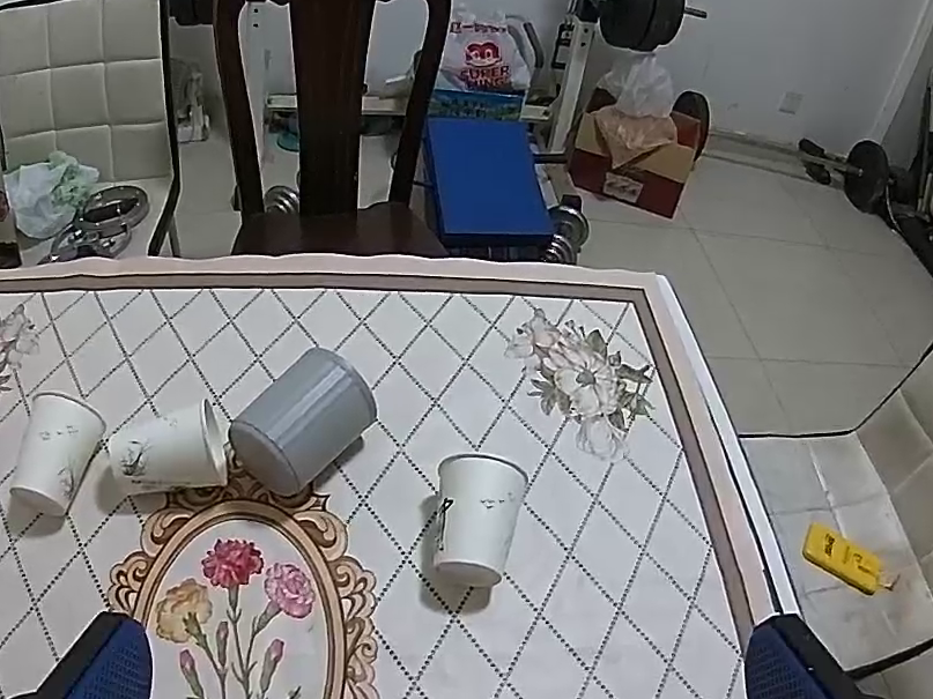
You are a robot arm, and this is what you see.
The real width of the white paper cup at x=482, y=488 is roughly 59 mm.
Measured end to end, the grey cup at x=315, y=409 is approximately 123 mm.
Based on the photo, the length of the white paper cup at x=482, y=488 is estimated at 104 mm.
Edge to edge, the grey cup at x=315, y=409 spans 82 mm.
